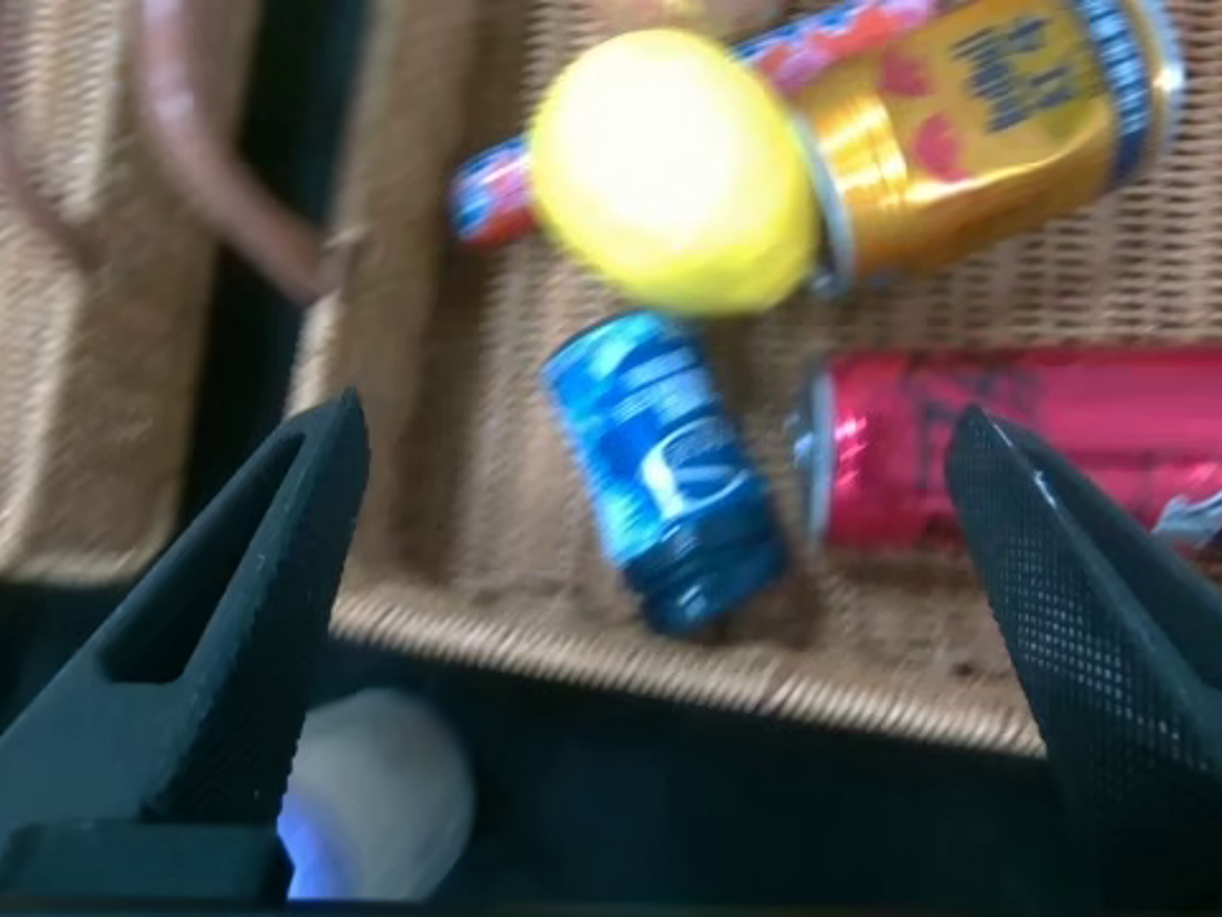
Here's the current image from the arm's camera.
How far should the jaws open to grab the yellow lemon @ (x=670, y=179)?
83mm

